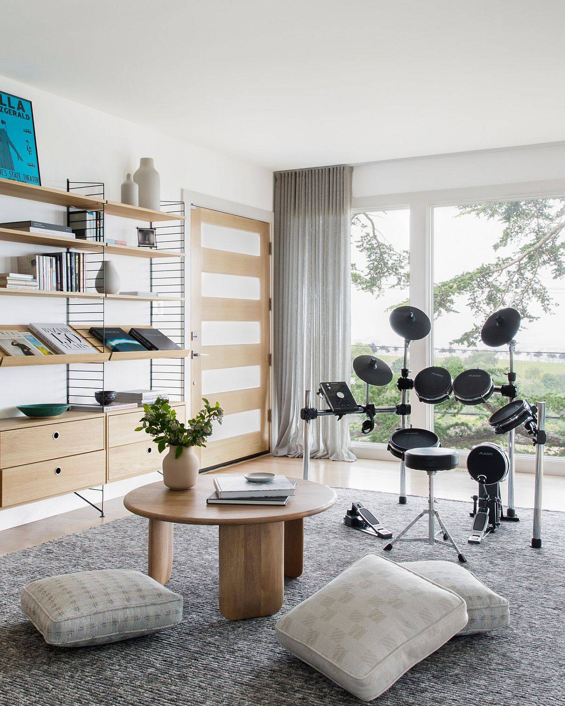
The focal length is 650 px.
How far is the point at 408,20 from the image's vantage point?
123 inches

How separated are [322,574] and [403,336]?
1.91 metres

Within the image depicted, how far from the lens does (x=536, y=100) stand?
4234 mm

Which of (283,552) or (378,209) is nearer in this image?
(283,552)

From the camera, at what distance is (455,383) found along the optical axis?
406 cm

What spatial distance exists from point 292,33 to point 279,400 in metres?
3.75

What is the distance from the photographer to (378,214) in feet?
20.1

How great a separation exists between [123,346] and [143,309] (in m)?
0.55

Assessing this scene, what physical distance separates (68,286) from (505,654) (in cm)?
301

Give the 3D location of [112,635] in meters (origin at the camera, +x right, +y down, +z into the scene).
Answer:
(-0.61, 1.02, 2.35)

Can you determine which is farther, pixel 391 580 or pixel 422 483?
pixel 422 483

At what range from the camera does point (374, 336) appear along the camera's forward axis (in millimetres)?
6141

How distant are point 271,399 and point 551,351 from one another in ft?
8.47

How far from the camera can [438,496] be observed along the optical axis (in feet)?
15.3

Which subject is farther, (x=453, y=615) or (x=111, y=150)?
(x=111, y=150)

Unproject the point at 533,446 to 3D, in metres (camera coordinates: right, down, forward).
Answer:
(2.15, 0.80, 5.58)

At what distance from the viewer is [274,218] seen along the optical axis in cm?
638

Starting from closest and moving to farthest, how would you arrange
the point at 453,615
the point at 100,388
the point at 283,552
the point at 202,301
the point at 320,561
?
the point at 453,615 → the point at 283,552 → the point at 320,561 → the point at 100,388 → the point at 202,301

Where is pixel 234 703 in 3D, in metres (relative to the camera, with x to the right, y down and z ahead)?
(-0.15, 1.10, 2.04)

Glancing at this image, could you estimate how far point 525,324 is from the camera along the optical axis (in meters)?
5.51

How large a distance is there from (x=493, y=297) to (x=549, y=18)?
284 cm

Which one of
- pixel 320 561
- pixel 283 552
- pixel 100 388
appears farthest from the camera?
pixel 100 388

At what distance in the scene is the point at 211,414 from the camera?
9.84 feet
